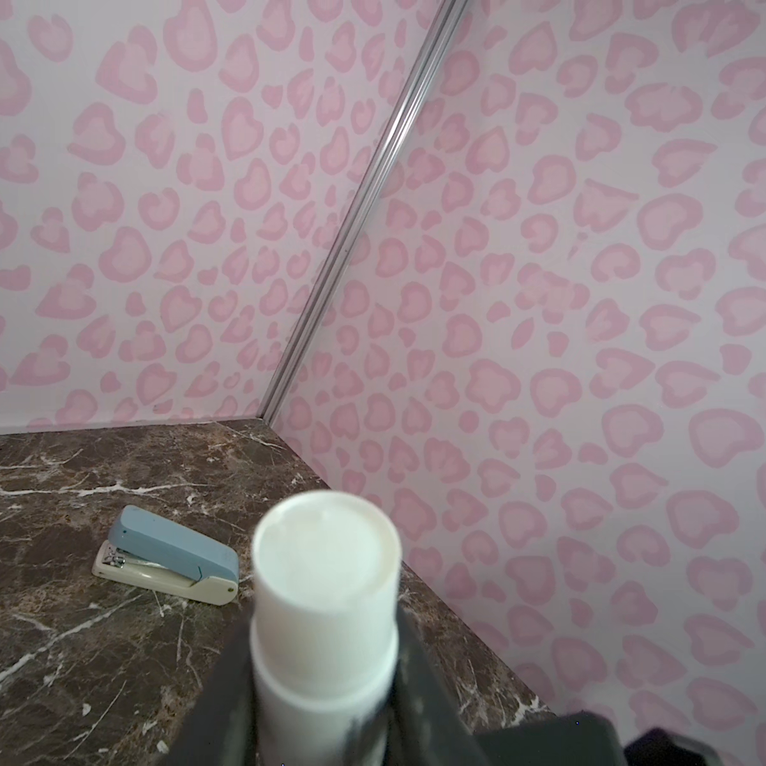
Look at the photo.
the stapler at (x=155, y=554) real-world length:
13.9 cm
closer: the white glue stick at (x=325, y=540) or the stapler at (x=155, y=554):
the white glue stick
Distance (the white glue stick at (x=325, y=540), the stapler at (x=155, y=554)):
44.0 cm
